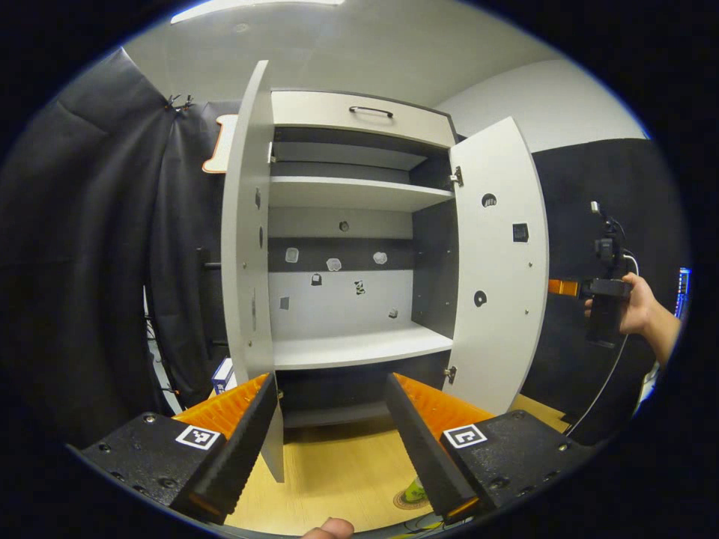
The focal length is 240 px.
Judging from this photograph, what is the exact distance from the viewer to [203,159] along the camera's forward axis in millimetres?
603

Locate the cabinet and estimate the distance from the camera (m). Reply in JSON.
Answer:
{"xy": [348, 225], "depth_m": 0.748}

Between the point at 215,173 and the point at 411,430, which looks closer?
the point at 411,430

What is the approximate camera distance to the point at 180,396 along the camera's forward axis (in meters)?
0.58

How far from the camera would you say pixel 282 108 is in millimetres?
404

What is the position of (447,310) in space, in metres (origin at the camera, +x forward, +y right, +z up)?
(0.614, 0.242, -0.124)

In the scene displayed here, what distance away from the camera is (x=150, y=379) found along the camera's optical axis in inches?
17.90

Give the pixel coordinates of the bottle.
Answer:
[413, 492]

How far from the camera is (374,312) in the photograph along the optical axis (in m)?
0.78

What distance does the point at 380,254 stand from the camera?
2.565 feet

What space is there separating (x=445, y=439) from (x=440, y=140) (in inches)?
26.59

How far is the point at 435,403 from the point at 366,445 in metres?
0.63

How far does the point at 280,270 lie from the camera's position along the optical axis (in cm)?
68.5

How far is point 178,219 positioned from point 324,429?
0.90 meters

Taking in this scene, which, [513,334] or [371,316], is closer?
[513,334]

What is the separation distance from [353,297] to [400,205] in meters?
0.36

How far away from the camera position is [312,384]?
656 mm

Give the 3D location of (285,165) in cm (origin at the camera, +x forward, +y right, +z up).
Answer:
(67.8, -22.8, 38.6)

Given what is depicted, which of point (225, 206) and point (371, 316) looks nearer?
point (225, 206)
